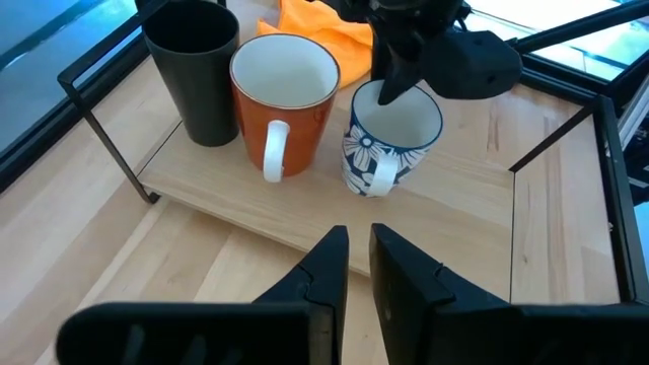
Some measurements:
If we only count the gripper's forward direction, how far is the matte black handleless tumbler at (x=193, y=71) from the fingertips?
Answer:
The matte black handleless tumbler at (x=193, y=71): 0.187 metres.
How far into the scene is the blue-and-white flowered ceramic mug at (x=391, y=142), counting from the camera?
Answer:
0.295 metres, roughly.
Moving forward 0.36 metres along where it's aimed, does the hand stay short of the white handle at (x=275, y=149)? (yes/no)
Answer:
No.
Does the direction the gripper faces take it within 0.031 metres of the blue-and-white flowered ceramic mug at (x=391, y=142)? (yes/no)
Answer:
No.
Give the vertical distance between the gripper's pointing direction and the matte black handleless tumbler at (x=193, y=71) in the hand-mounted camera view.
Answer:
Nudge it 0.052 metres up.
In which direction and by how much should the end effector translate sideways to align with the white handle at (x=275, y=149)?
Answer:
About 0.052 metres left, I think.
Identify whether the matte black handleless tumbler at (x=193, y=71) is left or right of the gripper in the image.
Answer:
Easy: left.
